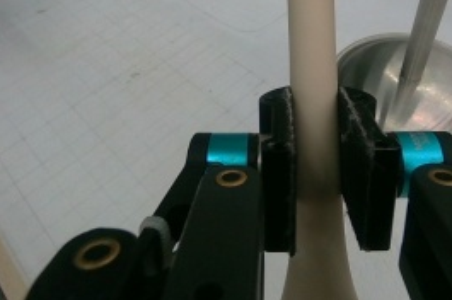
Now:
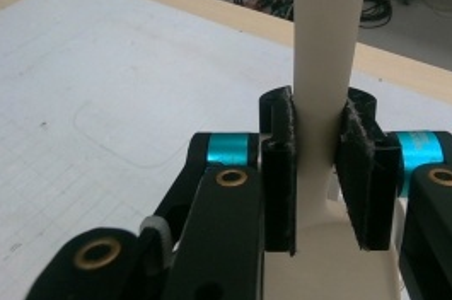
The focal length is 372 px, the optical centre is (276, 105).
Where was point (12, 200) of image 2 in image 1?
[130, 43]
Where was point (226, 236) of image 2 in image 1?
on the gripper
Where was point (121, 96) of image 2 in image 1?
out of view
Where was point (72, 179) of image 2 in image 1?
[179, 34]
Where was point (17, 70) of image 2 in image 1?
out of view
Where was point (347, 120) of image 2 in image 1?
on the gripper
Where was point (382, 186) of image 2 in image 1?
on the gripper
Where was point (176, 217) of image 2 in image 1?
on the gripper
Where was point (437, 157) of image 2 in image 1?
on the gripper
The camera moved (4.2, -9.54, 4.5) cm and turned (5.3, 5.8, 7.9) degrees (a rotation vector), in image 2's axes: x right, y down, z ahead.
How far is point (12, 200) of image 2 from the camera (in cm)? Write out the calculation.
In image 1: (130, 43)
Lens distortion: small
With the camera's turn undone = (130, 43) rotated by (-5.3, -5.8, -7.9) degrees = (81, 100)
Parallax in y = 100 - 200 = -100 px
Pixels from centre = 100 - 105 = -5 px
Depth = (focal length · move down - pixels from centre · move ahead) / parallax = (372 · (-9.54) - (-5) · 4.5) / (-100) = (-3548.88 - (-22.5)) / (-100) = -3526.38 / (-100) = 35.3 cm
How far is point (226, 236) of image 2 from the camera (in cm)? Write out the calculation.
In image 1: it moves with the camera, so can't triangulate
Depth ≈ 5.5 cm
